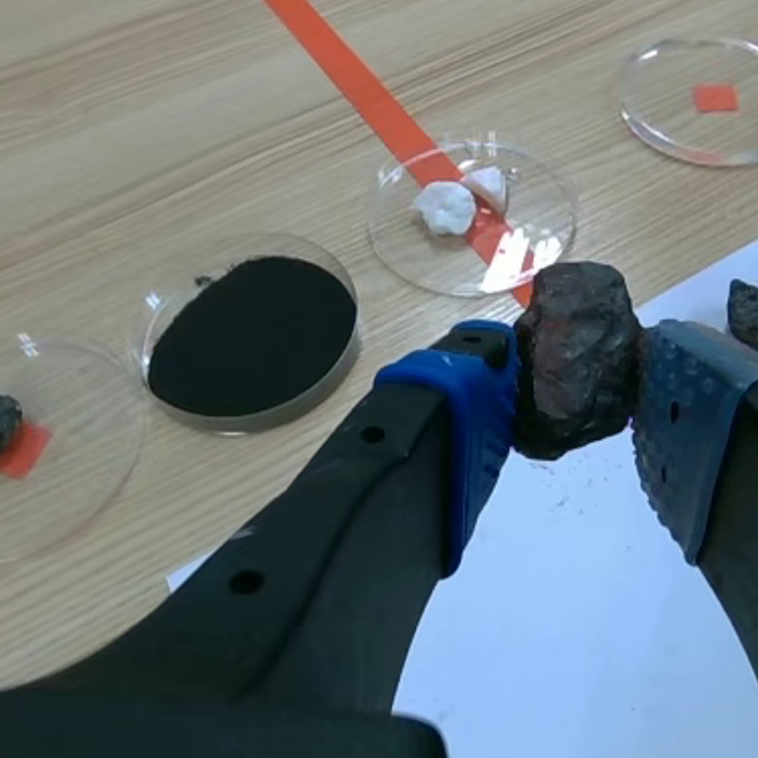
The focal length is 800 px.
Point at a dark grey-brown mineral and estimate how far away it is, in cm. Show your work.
Position in the image: (577, 330)
Opposite edges: (578, 263), (578, 445)
Size in pixels = 445 - 263 = 182 px
True size ≈ 3.3 cm
Depth = focal length * true size / size in pixels = 800 * 3.3 / 182 = 14.5 cm
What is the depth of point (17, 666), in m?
0.236
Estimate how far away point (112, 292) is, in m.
0.315
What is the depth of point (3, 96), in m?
0.385
